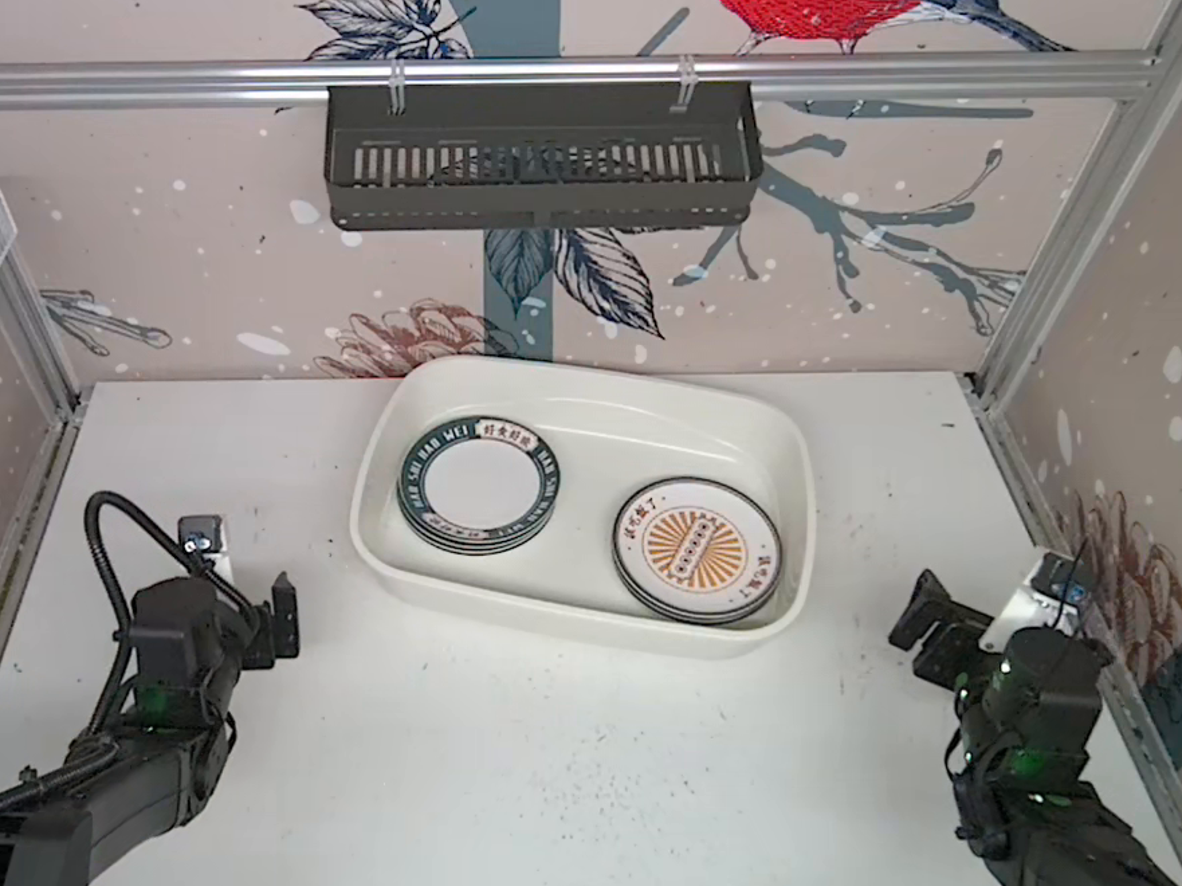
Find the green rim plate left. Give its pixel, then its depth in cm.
(480, 483), 110.6 cm
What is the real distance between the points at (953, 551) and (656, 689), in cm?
39.1
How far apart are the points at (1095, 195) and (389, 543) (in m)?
0.840
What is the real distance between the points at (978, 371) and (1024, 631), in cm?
67.6
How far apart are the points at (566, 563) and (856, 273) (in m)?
0.498
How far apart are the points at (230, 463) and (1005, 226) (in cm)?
93.1
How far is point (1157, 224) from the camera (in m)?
1.010
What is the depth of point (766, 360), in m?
1.259
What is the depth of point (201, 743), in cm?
69.0
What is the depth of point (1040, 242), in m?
1.110
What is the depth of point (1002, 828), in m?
0.645
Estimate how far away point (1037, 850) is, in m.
0.610
